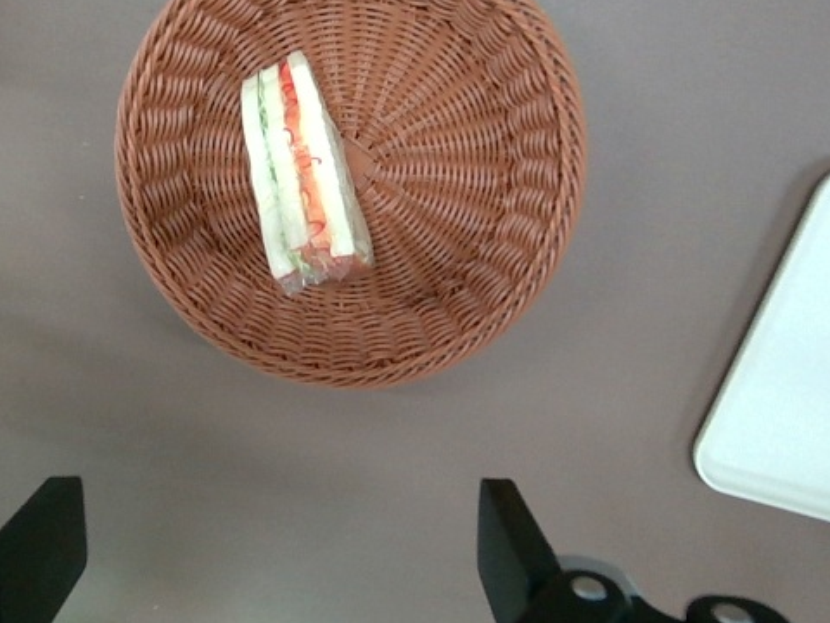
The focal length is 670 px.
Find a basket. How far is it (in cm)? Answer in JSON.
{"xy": [471, 75], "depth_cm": 43.9}
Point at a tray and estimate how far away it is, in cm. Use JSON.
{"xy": [817, 369], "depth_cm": 49.7}
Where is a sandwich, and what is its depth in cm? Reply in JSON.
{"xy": [301, 179], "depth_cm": 37.7}
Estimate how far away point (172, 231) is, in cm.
45.2
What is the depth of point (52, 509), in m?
0.13
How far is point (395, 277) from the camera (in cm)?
47.7
